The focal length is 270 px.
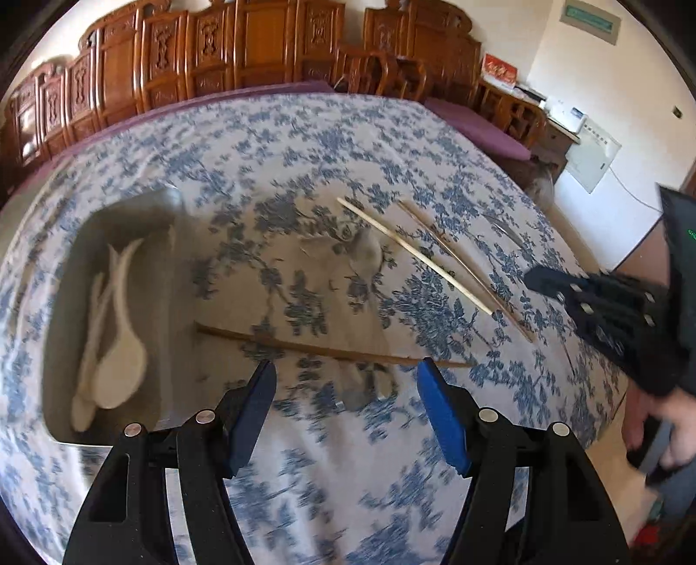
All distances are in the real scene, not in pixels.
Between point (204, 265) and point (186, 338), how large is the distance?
0.229 feet

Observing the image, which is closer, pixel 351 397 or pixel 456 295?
pixel 351 397

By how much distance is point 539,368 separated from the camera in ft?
0.66

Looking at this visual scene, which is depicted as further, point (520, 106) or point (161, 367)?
point (520, 106)

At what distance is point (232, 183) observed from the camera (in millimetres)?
277

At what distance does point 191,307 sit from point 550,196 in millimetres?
1941

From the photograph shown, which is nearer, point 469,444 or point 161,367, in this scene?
point 469,444

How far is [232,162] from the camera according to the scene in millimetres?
301

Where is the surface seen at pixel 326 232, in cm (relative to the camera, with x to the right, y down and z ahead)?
(-2.0, -6.0, 25.0)

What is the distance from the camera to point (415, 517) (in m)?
0.13

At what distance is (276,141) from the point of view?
1.134 ft

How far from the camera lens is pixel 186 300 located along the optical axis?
190 millimetres

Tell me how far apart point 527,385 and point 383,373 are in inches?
5.41

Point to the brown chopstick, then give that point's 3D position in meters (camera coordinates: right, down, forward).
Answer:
(326, 351), at (-0.015, 0.040, 0.186)

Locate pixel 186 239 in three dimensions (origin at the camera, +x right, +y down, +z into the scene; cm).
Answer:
(-13.6, -4.8, 19.4)

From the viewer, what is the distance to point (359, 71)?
0.70 m

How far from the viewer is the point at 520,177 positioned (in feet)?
3.21

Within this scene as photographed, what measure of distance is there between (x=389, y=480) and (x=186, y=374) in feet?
0.51

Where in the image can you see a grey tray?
(65, 304)
